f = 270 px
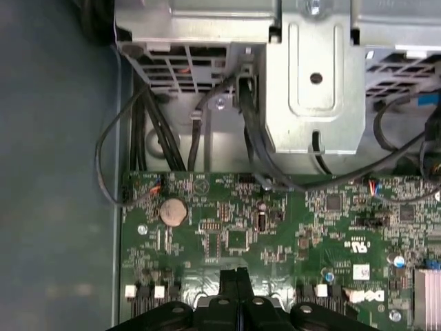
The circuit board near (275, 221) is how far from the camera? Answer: I'd estimate 21 cm.
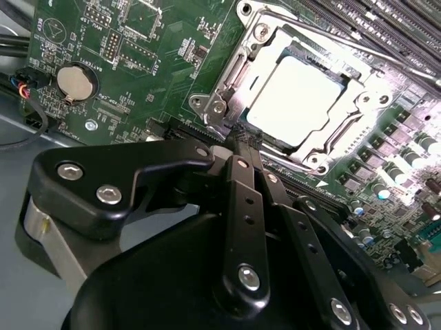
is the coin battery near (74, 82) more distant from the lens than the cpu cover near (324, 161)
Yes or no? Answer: no
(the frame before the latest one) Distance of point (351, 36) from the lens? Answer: Somewhere near 14 cm.
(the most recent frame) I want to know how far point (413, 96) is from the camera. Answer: Depth: 16 cm.
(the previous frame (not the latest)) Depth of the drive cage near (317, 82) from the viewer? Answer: Its depth is about 13 cm.
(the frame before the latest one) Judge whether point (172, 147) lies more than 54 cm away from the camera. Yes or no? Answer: no
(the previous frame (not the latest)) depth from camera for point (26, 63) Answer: That's 10 cm.
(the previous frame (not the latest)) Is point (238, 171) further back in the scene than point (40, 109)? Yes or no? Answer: yes
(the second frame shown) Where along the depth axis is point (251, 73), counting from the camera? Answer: Roughly 15 cm.
